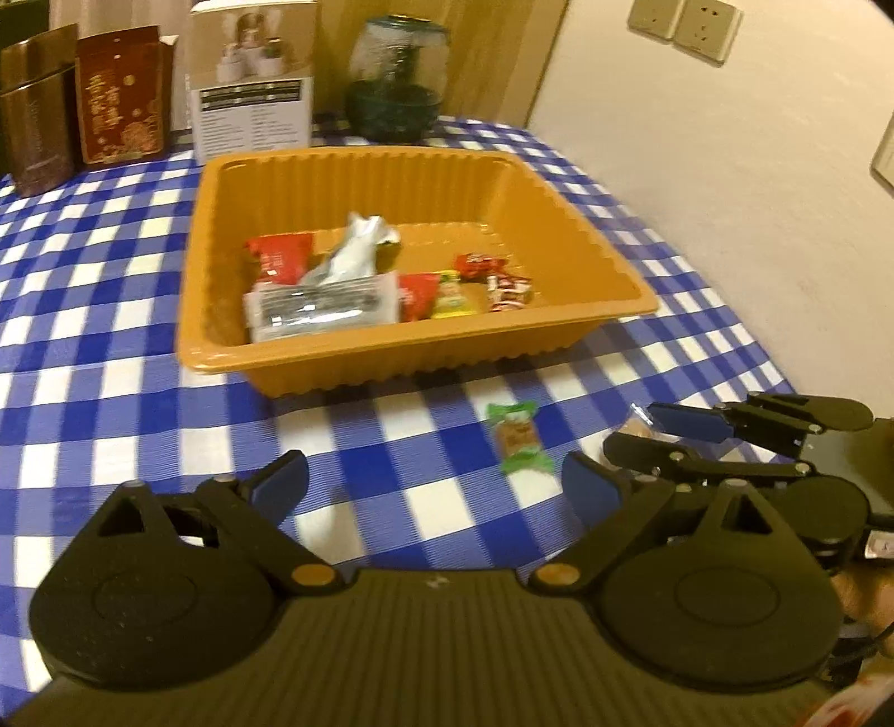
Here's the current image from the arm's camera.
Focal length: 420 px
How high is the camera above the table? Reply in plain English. It's 0.192m up.
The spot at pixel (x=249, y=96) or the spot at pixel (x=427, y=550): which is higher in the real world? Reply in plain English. The spot at pixel (x=249, y=96) is higher.
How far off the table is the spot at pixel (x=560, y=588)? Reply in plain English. It's 0.130m up.
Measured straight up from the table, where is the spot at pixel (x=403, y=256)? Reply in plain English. Its height is 0.000m.
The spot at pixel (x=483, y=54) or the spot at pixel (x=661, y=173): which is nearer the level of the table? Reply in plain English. It's the spot at pixel (x=661, y=173).
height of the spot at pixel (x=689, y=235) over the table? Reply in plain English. It's 0.029m up.
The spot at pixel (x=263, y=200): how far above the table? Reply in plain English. It's 0.028m up.
